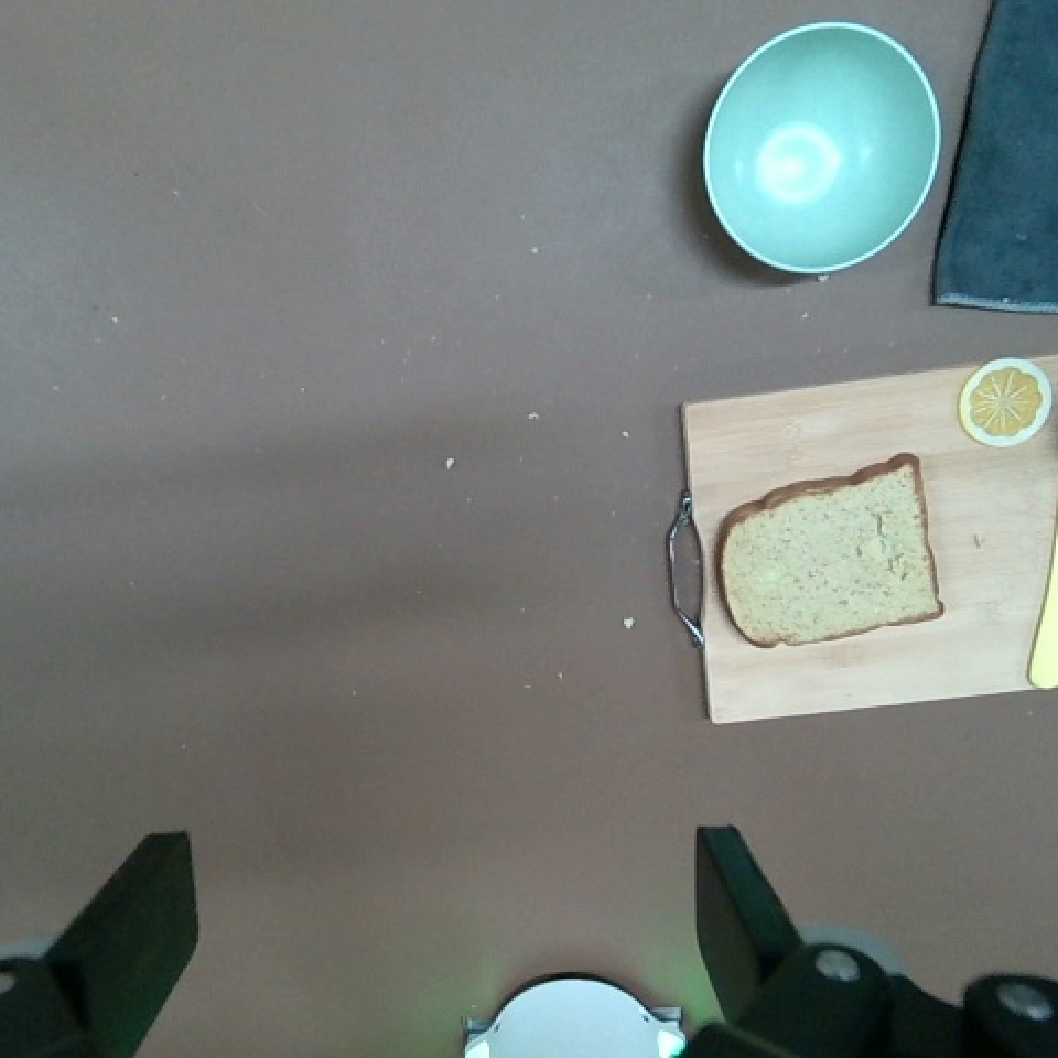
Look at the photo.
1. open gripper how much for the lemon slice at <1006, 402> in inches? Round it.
2
